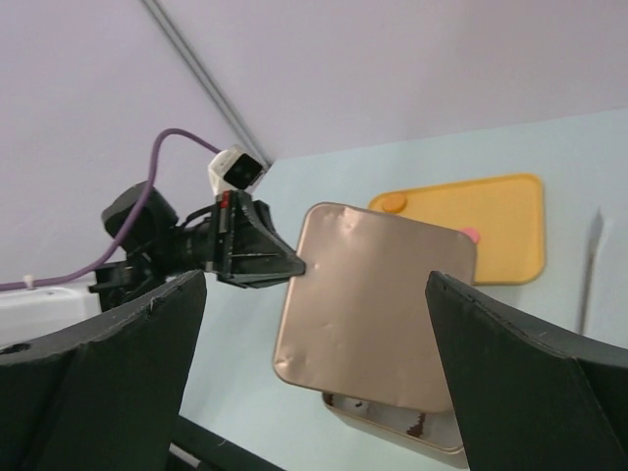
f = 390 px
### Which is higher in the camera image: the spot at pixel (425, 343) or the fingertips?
The fingertips.

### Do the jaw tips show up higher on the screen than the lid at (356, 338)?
Yes.

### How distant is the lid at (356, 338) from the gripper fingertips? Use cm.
23 cm.

